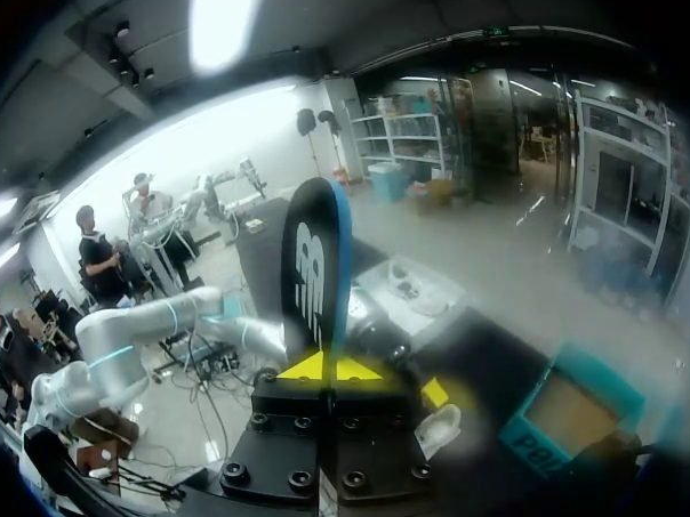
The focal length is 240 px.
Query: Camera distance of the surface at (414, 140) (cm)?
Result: 347 centimetres
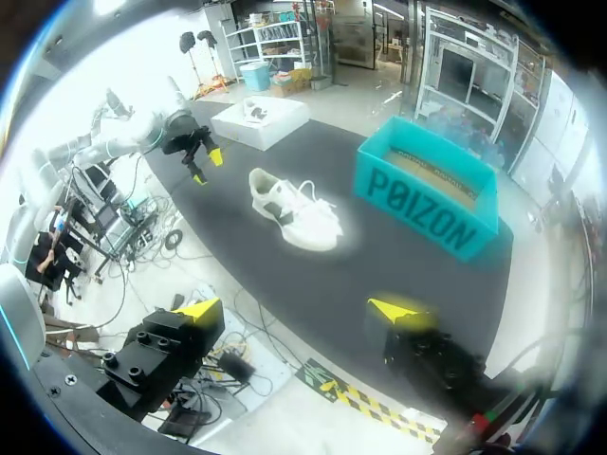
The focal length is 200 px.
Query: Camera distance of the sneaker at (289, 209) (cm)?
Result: 47 centimetres
